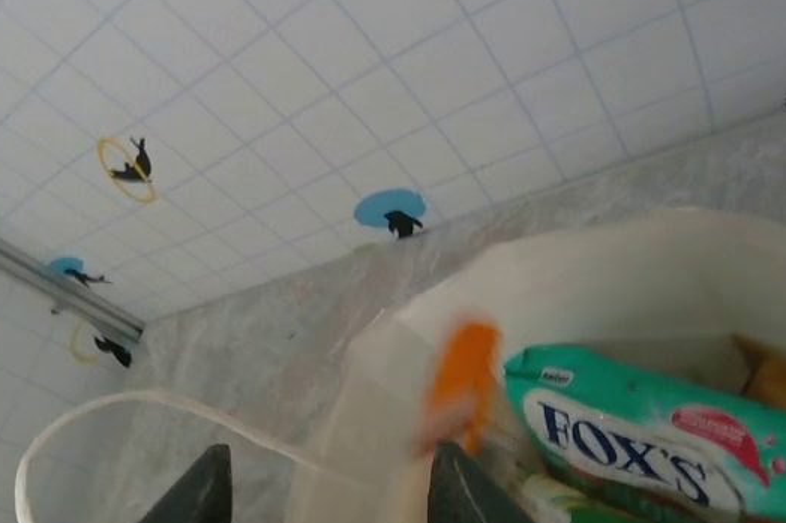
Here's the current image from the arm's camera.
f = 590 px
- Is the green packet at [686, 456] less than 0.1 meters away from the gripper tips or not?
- No
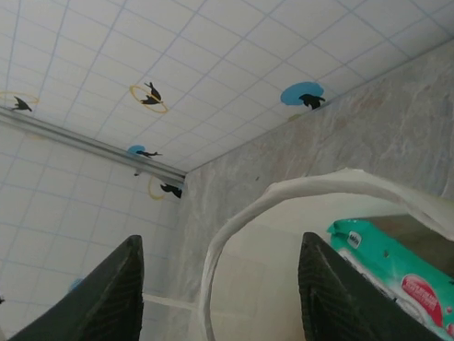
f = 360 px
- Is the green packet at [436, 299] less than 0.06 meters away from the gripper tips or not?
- No
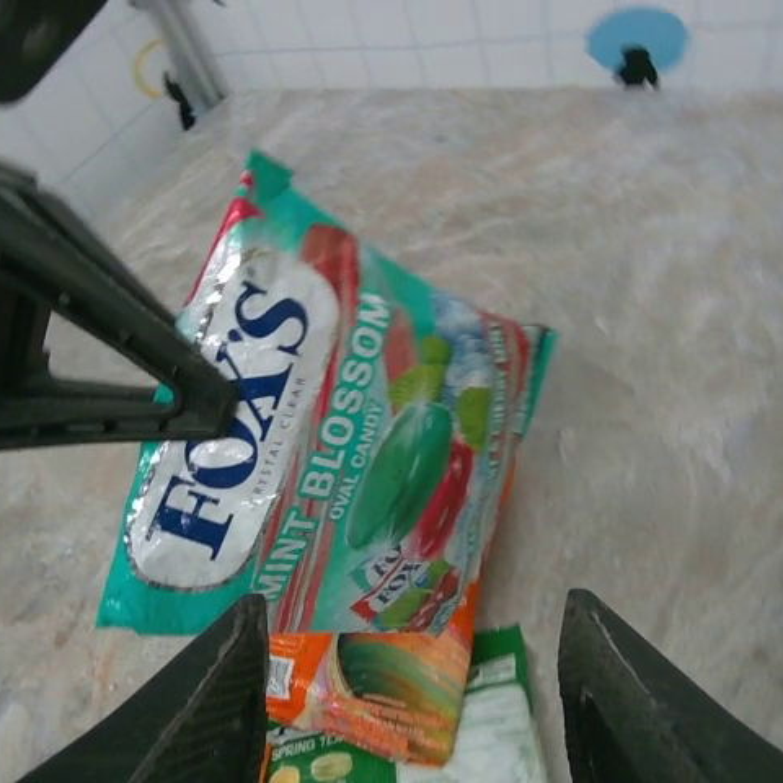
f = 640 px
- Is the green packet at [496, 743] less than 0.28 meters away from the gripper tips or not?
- Yes
